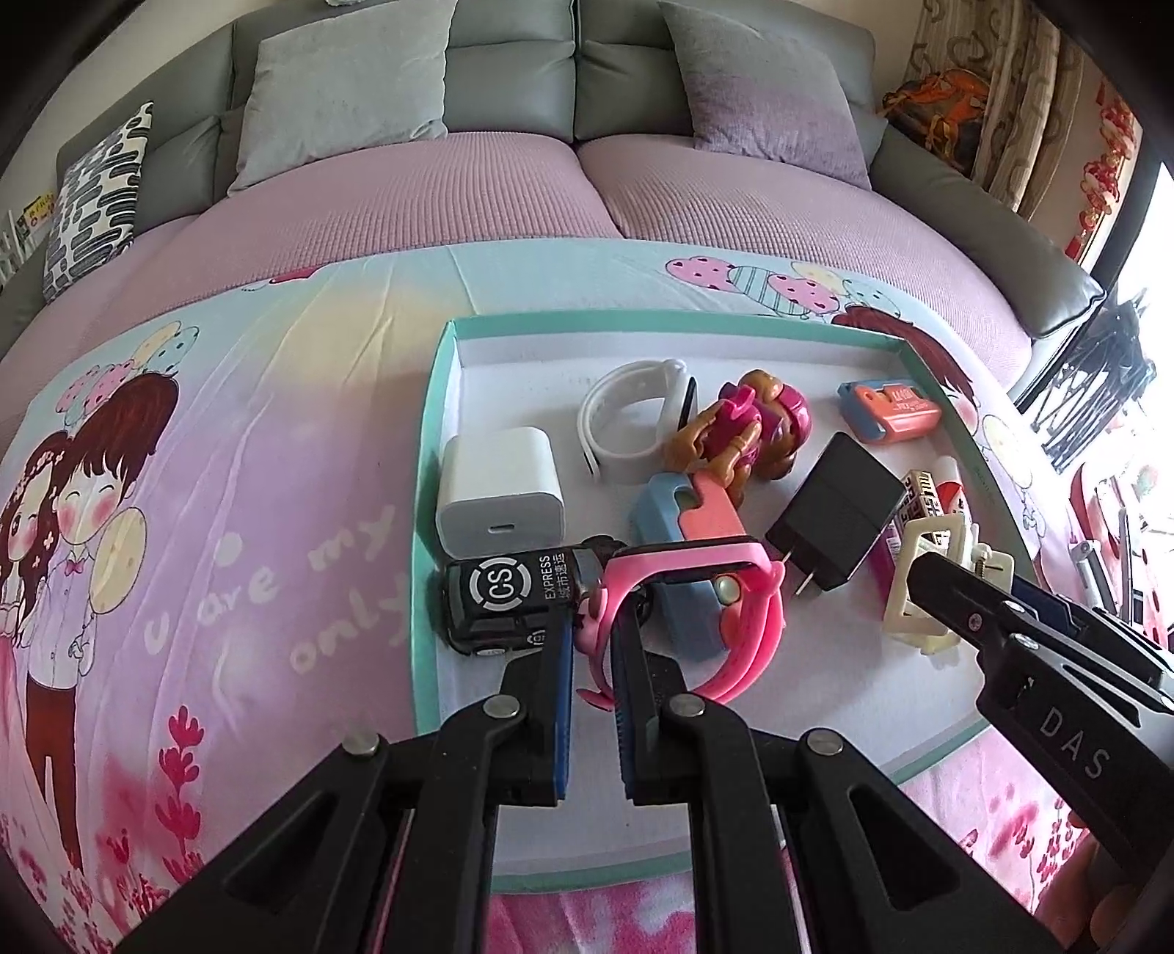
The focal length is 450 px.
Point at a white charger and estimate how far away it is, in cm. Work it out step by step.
Location: (503, 492)
Endpoints: (437, 500), (559, 483)
Apparent size = √((559 − 437)² + (500 − 483)²) = 123 px
True size ≈ 4.0 cm
Depth = focal length × true size ÷ apparent size = 450 × 4.0 ÷ 123 = 14.6 cm
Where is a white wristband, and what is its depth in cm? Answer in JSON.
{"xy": [630, 418], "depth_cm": 20.8}
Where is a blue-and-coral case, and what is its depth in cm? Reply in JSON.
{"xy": [687, 514], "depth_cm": 16.1}
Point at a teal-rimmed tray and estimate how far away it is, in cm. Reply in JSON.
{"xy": [433, 440], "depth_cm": 17.2}
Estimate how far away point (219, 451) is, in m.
0.187
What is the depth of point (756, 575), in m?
0.122
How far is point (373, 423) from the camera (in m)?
0.203
